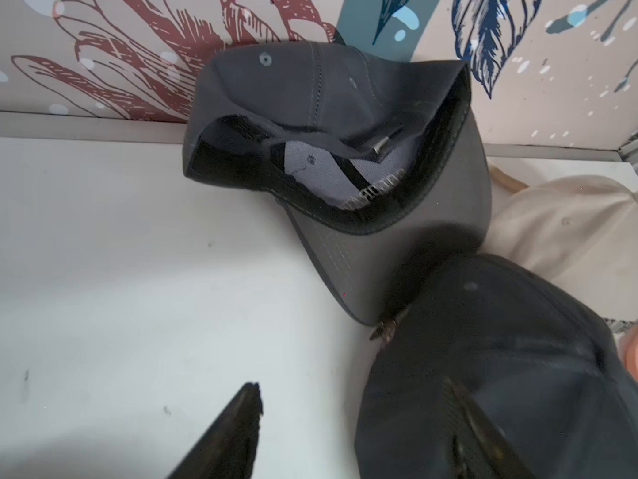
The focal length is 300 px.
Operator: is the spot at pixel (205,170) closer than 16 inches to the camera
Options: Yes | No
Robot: Yes
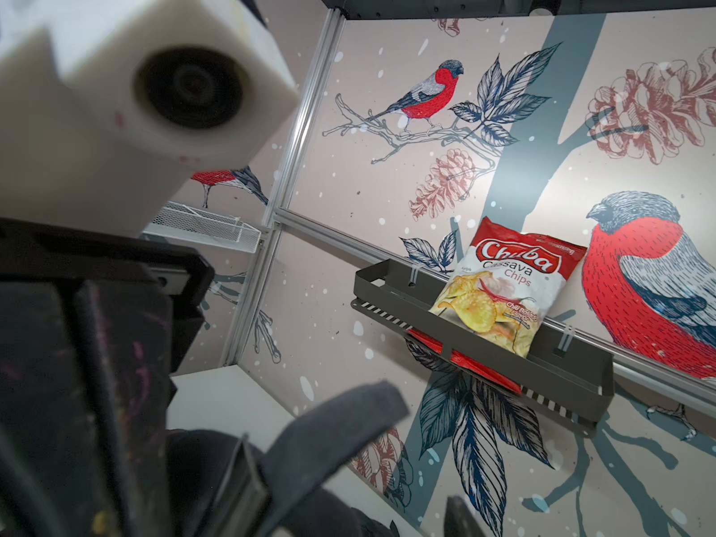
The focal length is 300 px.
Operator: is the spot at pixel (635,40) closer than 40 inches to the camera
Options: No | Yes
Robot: Yes
